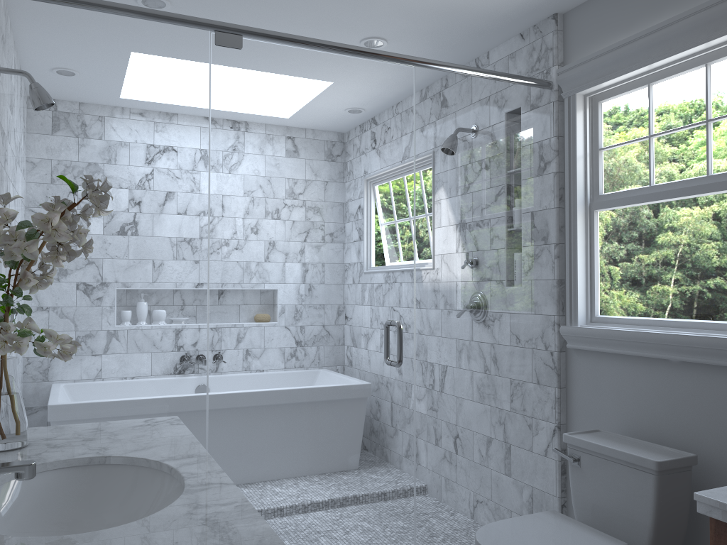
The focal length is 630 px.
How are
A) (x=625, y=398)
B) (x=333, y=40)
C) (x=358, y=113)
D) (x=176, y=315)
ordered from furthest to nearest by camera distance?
1. (x=358, y=113)
2. (x=176, y=315)
3. (x=333, y=40)
4. (x=625, y=398)

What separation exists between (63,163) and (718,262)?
1224 cm

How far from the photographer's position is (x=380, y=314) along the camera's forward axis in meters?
6.23

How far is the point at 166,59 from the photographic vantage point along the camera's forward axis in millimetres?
7087

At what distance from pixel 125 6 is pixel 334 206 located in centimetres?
510

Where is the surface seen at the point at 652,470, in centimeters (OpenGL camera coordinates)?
(96, -65, -208)

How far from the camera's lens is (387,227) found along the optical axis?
685 centimetres

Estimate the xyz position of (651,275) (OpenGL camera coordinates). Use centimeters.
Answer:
(625, -7, -1368)

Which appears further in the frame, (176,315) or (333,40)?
(176,315)

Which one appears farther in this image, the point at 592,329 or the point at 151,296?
the point at 151,296

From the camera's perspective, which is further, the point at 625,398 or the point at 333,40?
the point at 333,40

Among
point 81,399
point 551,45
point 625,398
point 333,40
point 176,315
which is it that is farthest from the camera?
point 176,315

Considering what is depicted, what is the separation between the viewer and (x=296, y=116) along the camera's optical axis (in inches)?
285

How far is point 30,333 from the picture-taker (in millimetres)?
1587

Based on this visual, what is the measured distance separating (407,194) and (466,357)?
2088 mm

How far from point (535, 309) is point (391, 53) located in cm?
364

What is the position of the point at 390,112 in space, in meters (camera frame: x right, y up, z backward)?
(0.31, 1.85, -7.26)

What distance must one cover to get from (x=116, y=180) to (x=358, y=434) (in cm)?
363

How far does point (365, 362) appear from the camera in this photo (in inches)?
244

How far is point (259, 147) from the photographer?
7.16m

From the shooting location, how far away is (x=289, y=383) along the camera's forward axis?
608 centimetres

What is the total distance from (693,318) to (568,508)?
38.7 ft

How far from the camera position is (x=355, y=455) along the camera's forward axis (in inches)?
215
